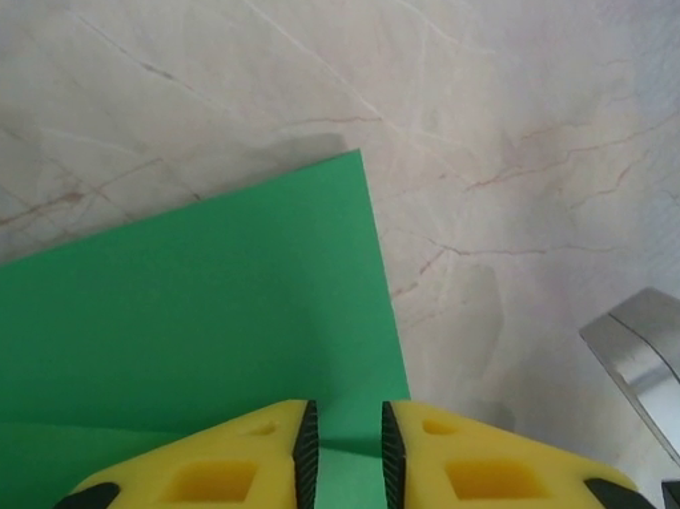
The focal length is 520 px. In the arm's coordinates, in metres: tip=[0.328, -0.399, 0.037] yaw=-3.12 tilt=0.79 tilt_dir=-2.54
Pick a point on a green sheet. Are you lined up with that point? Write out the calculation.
Green sheet: at (153, 330)
Spot straight below the gripper: (306, 405)
Offset right in the image: about -0.030 m
Offset up in the image: about 0.020 m
Image right, in the arm's axes = (cos(yaw), sin(yaw)) = (cos(-3.12), sin(-3.12)) = (-1.000, -0.022)
Image up, in the arm's axes = (-sin(yaw), cos(yaw)) = (0.022, -1.000)
Move = offset right * image right + offset up * image up = -0.030 * (-1.000, -0.022) + 0.020 * (0.022, -1.000) = (0.030, -0.019) m
Target = tip + move = (0.328, -0.399) + (0.030, -0.019) = (0.358, -0.418) m
Length of the move = sqrt(0.030^2 + (-0.019)^2) = 0.036 m
Lined up (within 0.02 m)? 0.036 >= 0.02, so no
